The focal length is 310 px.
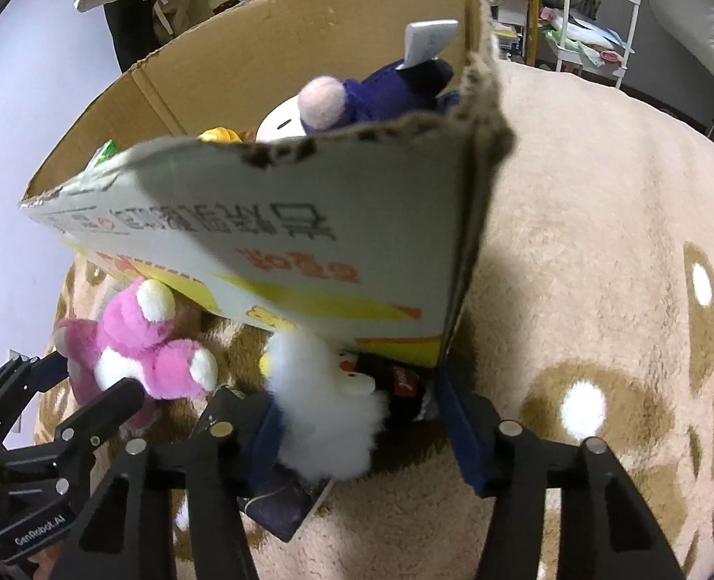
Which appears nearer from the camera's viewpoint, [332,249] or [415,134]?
[415,134]

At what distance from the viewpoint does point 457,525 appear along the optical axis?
96 mm

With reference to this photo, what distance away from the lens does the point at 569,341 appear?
0.379 feet

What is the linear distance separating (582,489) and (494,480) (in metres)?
0.03

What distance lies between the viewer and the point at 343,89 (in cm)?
6.5

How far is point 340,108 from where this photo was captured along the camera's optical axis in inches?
2.59

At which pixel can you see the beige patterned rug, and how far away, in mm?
(616, 259), 123 mm

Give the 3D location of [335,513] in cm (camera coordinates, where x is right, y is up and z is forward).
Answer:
(-1.0, -9.9, 11.0)

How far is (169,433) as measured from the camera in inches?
5.42

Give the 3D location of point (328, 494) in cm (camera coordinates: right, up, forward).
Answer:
(-1.3, -9.0, 11.4)

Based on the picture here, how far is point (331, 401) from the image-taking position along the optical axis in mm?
103

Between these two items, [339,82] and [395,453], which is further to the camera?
[395,453]

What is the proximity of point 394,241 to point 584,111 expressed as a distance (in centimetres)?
27.0

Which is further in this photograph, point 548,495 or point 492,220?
point 492,220

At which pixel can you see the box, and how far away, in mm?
[278,240], 48 mm

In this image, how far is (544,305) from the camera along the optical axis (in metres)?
0.12

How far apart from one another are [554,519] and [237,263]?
6.15 inches

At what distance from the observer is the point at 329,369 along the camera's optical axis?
106 millimetres

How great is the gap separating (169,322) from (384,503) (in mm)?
121
